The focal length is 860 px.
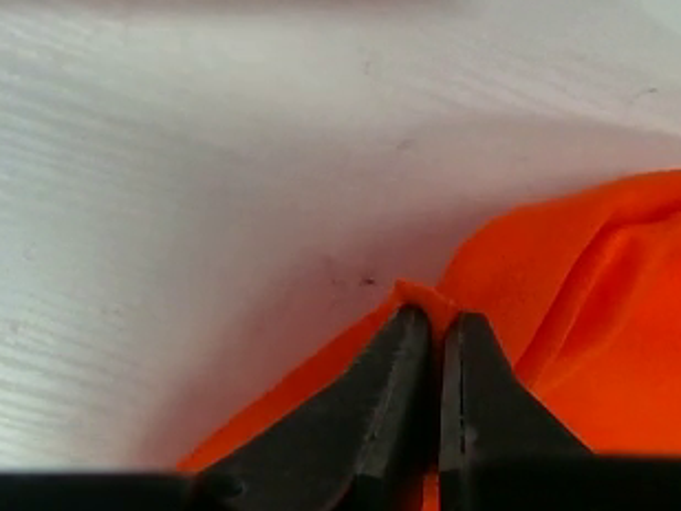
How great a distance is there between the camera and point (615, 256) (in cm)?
20.4

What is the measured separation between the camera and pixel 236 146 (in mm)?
201

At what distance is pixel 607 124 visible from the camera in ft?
0.703

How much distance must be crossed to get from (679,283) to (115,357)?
13.9cm

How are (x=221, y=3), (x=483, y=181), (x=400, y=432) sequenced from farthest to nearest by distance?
(x=483, y=181) > (x=221, y=3) > (x=400, y=432)

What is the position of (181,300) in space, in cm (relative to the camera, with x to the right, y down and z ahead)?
(-3.6, 1.0, 20.9)

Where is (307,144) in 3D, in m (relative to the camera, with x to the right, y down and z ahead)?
(-0.007, -0.026, 0.204)

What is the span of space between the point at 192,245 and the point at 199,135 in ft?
0.084

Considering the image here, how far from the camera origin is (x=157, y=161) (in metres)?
0.199

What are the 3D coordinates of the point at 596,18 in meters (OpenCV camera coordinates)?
(0.064, -0.059, 0.207)

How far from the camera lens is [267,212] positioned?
0.206m

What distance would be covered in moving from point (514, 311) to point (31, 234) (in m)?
0.107

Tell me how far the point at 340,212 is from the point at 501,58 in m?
0.054

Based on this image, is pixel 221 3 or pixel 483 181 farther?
pixel 483 181

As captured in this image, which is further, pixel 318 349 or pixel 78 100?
pixel 318 349

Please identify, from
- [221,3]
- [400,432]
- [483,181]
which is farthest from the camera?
[483,181]

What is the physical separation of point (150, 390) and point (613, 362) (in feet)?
0.376

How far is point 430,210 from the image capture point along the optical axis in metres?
0.213

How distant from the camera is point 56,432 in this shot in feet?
0.696

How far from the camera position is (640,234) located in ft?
0.665

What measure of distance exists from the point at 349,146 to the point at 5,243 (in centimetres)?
7.8

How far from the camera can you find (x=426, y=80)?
0.204 metres

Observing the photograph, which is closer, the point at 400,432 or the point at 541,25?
the point at 400,432
